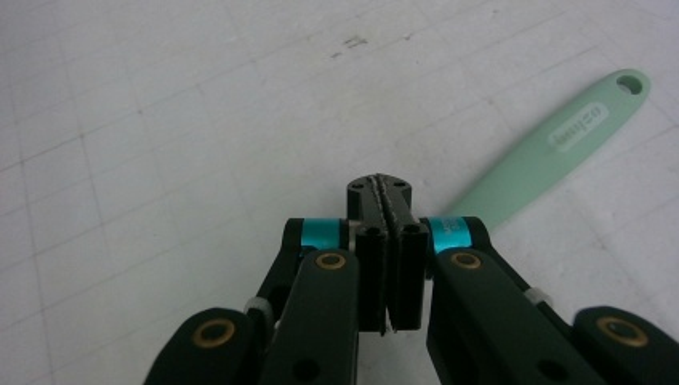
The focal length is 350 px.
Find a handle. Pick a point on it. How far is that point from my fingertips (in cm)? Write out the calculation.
Where the fingertips would meet: pixel (367, 212), depth ≈ 11.2 cm
Handle: pixel (553, 151), depth ≈ 11.6 cm
Forward = object depth - fingertip depth = 11.6 - 11.2 = 0.4 cm
Right of the fingertips ≈ 6.3 cm
Down from the fingertips ≈ -2.0 cm
Distance = √(forward² + right² + down²) = √(0.4² + 6.3² + (-2.0)²) = 6.6 cm
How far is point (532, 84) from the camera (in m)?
0.127
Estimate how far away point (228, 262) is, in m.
0.112
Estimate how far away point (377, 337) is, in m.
0.101
